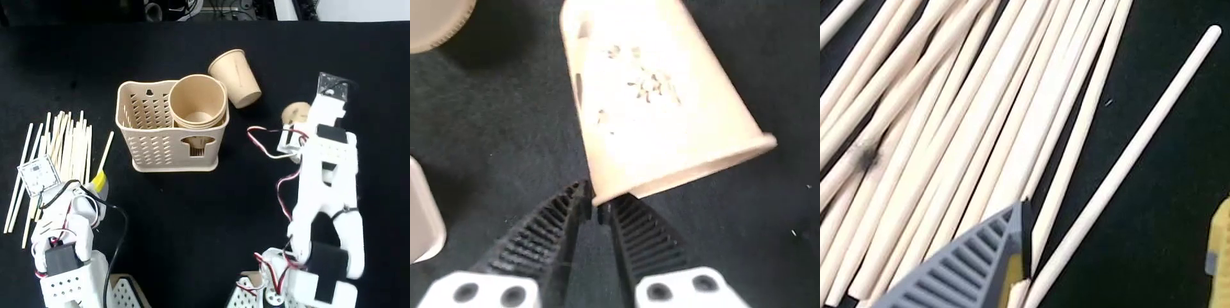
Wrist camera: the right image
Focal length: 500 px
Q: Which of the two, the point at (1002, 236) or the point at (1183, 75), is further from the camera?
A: The point at (1183, 75).
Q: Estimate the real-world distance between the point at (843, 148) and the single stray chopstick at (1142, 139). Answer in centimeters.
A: 10.9 cm.
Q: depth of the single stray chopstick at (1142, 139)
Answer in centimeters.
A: 18.6 cm.
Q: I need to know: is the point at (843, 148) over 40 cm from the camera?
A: Nope.
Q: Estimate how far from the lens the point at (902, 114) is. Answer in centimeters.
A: 18.4 cm.
